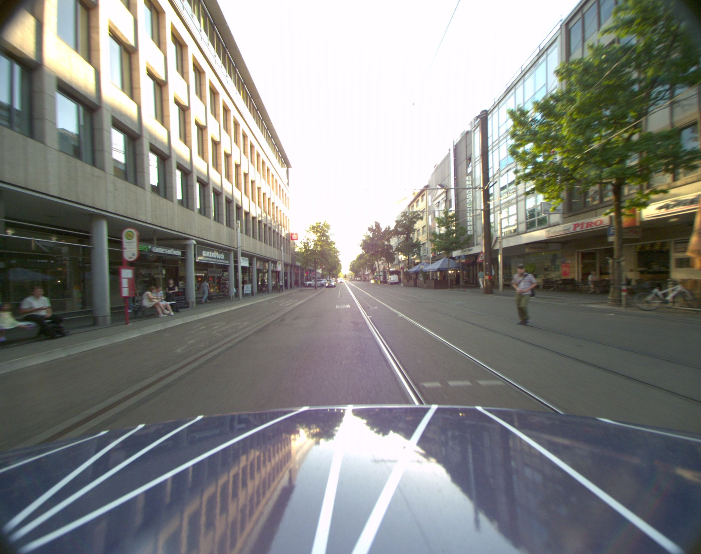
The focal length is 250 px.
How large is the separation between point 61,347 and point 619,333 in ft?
45.9

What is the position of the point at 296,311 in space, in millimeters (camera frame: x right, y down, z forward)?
(-2865, 1834, 13297)

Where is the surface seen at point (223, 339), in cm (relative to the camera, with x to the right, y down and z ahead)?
(-375, 184, 736)

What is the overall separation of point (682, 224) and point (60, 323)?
22620 millimetres

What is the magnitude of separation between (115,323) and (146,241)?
5.45 m

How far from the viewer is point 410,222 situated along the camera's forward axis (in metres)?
38.2

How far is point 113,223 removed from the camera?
932 centimetres

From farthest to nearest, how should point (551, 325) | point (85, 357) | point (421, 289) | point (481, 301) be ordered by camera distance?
point (421, 289), point (481, 301), point (551, 325), point (85, 357)

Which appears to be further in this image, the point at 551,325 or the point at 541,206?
the point at 541,206

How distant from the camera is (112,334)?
7506mm

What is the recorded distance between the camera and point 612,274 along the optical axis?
965cm

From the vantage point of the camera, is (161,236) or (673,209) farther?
(161,236)

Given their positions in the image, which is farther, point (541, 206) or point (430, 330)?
point (541, 206)

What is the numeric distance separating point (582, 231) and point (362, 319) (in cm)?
1201

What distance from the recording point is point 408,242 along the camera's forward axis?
130ft

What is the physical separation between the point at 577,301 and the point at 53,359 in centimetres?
1867

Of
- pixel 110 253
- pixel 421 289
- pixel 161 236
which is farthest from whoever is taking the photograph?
pixel 421 289

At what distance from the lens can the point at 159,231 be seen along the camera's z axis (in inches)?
438

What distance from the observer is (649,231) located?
12.0 metres

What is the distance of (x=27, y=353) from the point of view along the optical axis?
5.78 metres

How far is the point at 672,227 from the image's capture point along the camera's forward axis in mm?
11091

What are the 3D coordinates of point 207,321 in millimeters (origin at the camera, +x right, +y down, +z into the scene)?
(-6011, 1876, 10460)

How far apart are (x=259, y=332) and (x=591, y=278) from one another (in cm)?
1758
